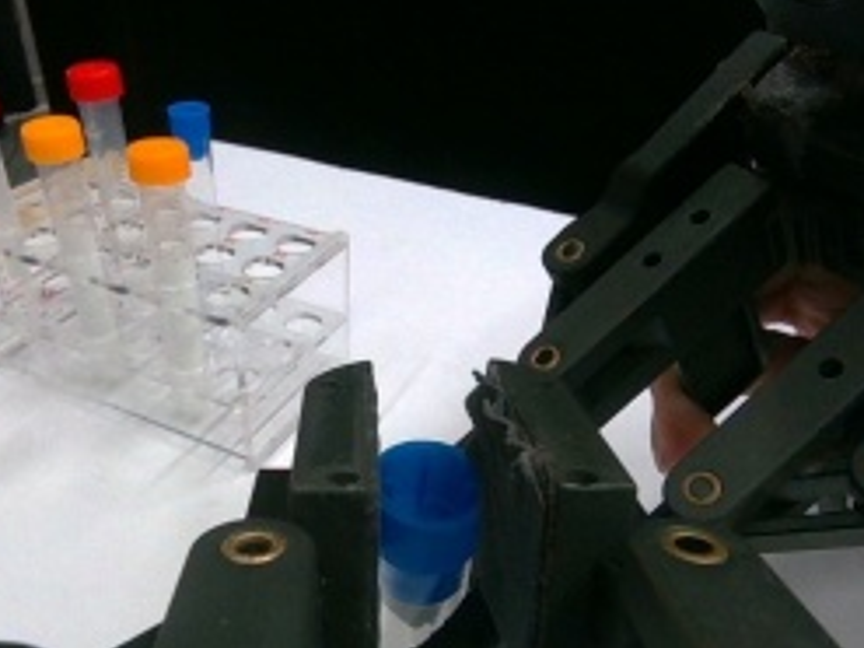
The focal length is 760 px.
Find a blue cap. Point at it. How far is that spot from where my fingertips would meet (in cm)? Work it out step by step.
Where the fingertips would meet: pixel (426, 447), depth ≈ 11.2 cm
Blue cap: pixel (432, 481), depth ≈ 9.3 cm
Forward = object depth - fingertip depth = 9.3 - 11.2 = -1.9 cm
Right of the fingertips ≈ -0.1 cm
Down from the fingertips ≈ 0.3 cm
Distance = √(forward² + right² + down²) = √((-1.9)² + (-0.1)² + 0.3²) = 1.9 cm
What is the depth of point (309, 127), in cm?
116.1
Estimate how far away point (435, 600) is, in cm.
9.4
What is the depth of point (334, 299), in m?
0.34
